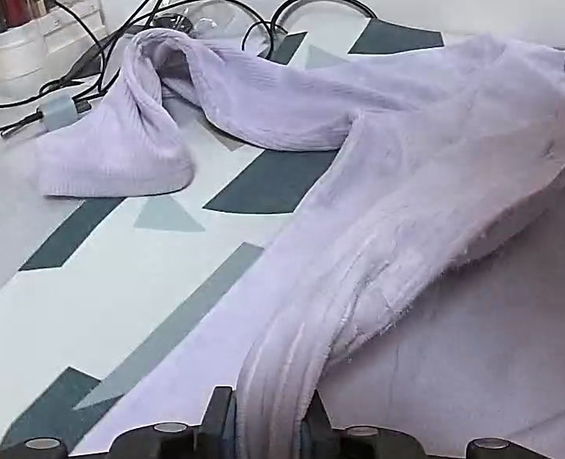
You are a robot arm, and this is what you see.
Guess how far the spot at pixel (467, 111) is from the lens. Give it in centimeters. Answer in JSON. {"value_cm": 42.7}
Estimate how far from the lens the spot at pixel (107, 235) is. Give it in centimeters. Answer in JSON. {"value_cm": 38.4}
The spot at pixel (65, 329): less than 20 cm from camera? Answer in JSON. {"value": false}
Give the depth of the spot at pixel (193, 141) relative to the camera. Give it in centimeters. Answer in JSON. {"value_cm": 47.3}
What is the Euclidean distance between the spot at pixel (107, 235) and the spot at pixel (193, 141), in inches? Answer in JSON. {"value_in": 4.9}
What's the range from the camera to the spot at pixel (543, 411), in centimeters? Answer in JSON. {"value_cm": 22.7}
